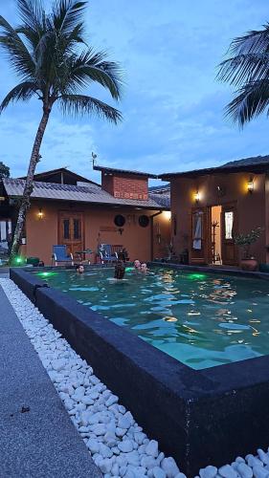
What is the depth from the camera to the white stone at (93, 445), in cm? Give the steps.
Edges: (93, 437), (93, 454)
Real span parallel to the image plane ≈ 9.6 cm
Span in the image = 454 - 437 = 17 px
Focal length ≈ 350 px
Distance = focal length * real span / span in the image = 350 * 9.6 / 17 = 197.6 cm
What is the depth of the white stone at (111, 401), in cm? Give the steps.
Edges: (105, 404), (118, 398)
Real span parallel to the image plane ≈ 10.7 cm
Span in the image = sqrt((118 - 105)^2 + (404 - 398)^2) = 14 px
Distance = focal length * real span / span in the image = 350 * 10.7 / 14 = 267.5 cm
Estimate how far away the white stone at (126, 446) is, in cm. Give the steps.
Edges: (117, 446), (133, 446)
Real span parallel to the image plane ≈ 9.2 cm
Span in the image = 133 - 117 = 16 px
Distance = focal length * real span / span in the image = 350 * 9.2 / 16 = 201.2 cm
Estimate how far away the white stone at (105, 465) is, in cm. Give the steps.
Edges: (105, 458), (105, 473)
Real span parallel to the image plane ≈ 8.1 cm
Span in the image = 473 - 458 = 15 px
Distance = focal length * real span / span in the image = 350 * 8.1 / 15 = 189.0 cm
